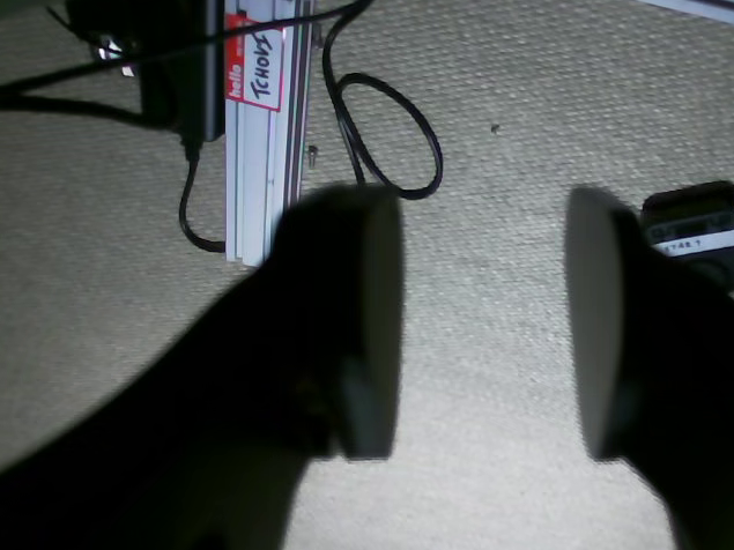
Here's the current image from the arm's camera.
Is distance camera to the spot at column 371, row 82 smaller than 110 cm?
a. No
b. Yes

b

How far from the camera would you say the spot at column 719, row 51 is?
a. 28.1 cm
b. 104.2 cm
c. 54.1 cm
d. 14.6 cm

c

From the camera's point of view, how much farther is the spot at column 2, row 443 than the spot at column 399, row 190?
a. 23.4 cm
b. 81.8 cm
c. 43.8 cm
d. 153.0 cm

c

